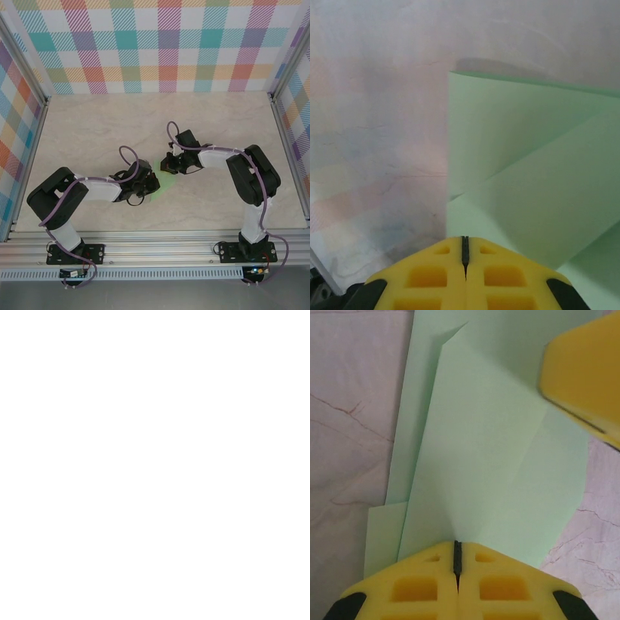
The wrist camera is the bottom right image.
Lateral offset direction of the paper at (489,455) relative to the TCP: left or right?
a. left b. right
b.
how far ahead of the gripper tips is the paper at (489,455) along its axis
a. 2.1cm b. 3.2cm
a.
